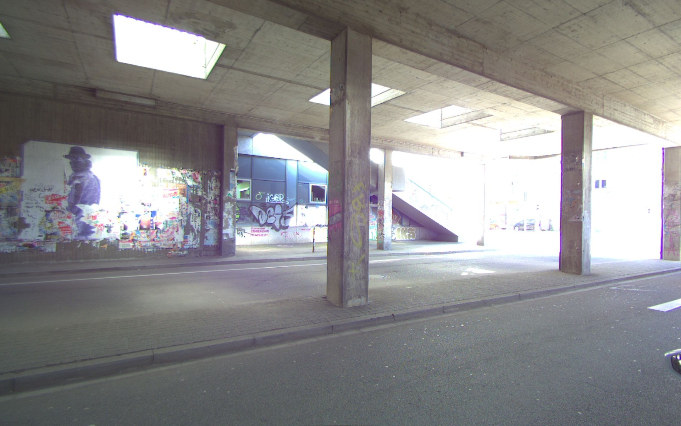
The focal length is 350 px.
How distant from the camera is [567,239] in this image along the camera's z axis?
30.0 ft

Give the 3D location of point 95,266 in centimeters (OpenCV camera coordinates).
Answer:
(-670, 132, 947)

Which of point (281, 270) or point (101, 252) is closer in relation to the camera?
point (281, 270)

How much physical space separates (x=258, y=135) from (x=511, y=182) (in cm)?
4698

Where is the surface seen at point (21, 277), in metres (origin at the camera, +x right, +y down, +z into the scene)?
(-7.34, 1.36, 7.96)

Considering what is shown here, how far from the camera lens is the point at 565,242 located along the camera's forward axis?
30.1 feet

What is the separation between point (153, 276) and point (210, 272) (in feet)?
4.24

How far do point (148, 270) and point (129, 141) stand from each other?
4359 mm

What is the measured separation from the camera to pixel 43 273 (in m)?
8.62

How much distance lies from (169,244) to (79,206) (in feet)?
8.69

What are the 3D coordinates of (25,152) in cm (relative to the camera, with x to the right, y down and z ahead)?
(-880, -167, 966)

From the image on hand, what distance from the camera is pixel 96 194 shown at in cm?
1049

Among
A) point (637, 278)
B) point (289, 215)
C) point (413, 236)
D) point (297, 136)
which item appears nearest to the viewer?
point (637, 278)

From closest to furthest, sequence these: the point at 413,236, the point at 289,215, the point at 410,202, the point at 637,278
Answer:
the point at 637,278 < the point at 289,215 < the point at 410,202 < the point at 413,236

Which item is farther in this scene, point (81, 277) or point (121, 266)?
point (121, 266)

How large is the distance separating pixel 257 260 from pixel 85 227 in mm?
5088

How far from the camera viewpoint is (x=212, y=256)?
11.5 meters

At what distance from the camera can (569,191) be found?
9077 mm

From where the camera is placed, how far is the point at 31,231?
972 centimetres

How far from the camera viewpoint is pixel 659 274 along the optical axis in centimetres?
932

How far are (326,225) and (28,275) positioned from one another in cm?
770

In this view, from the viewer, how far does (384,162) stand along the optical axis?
16.0 m

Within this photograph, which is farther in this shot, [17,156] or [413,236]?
[413,236]
